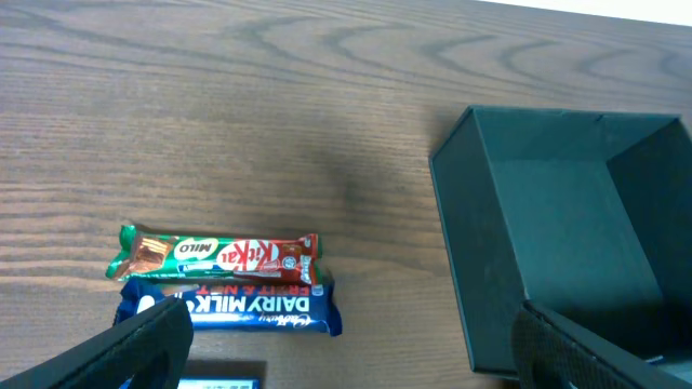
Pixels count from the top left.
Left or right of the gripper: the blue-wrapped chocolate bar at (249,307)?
left

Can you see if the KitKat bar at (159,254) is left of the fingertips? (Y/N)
Y

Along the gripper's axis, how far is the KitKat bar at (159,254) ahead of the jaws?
roughly 11.9 cm

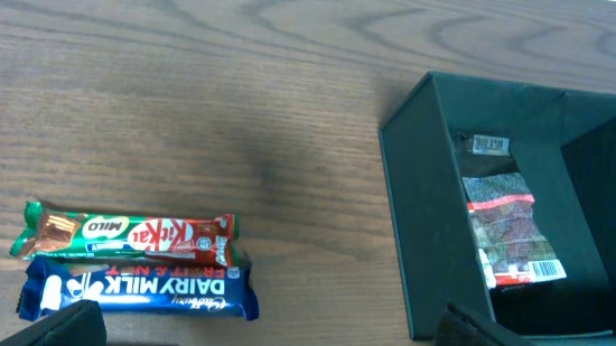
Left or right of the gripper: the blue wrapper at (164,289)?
left

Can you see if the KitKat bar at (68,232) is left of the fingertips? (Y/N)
Y

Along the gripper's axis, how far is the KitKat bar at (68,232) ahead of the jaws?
roughly 12.1 cm

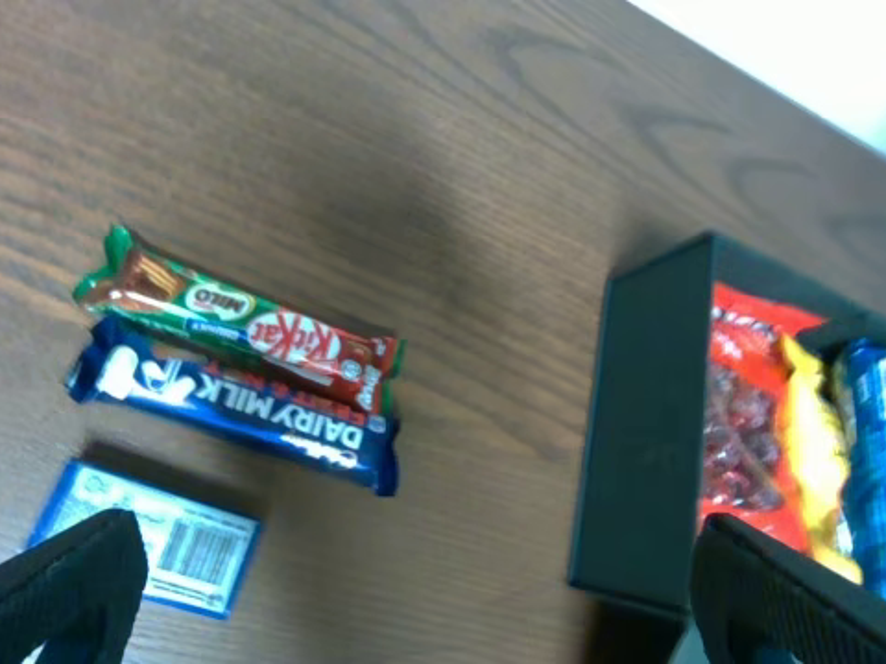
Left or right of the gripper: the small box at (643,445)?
right

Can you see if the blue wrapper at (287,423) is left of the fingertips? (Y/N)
Y

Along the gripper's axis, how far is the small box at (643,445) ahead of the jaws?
roughly 16.7 cm

